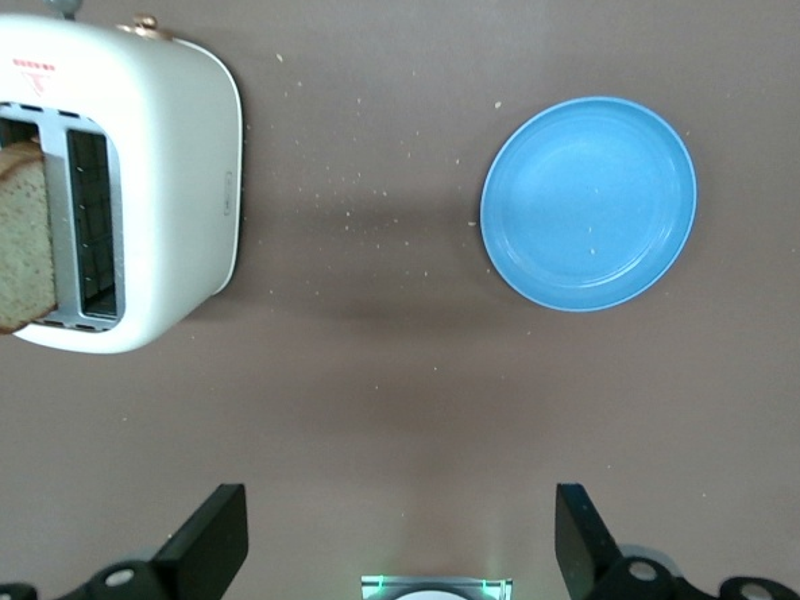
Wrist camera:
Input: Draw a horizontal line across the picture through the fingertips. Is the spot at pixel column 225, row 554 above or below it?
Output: The spot at pixel column 225, row 554 appears below the fingertips in the picture.
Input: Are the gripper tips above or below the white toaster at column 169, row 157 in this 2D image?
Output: In the 2D image, the gripper tips are below the white toaster at column 169, row 157.
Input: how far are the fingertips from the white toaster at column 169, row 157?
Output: That's about 294 mm.
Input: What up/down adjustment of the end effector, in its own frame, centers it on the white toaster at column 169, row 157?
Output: Move the gripper 139 mm up.
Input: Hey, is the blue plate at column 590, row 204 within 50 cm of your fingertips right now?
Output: Yes
